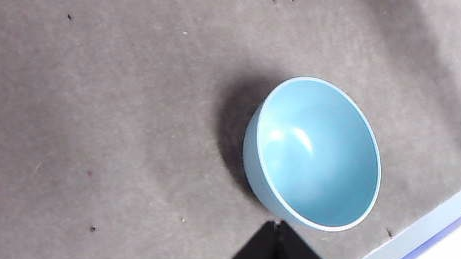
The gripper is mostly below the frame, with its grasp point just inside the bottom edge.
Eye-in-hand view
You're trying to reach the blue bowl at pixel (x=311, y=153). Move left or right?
right

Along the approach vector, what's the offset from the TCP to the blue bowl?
26.4 centimetres

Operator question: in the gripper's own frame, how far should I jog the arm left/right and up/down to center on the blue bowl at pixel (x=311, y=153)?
right 3.0 centimetres and down 7.5 centimetres

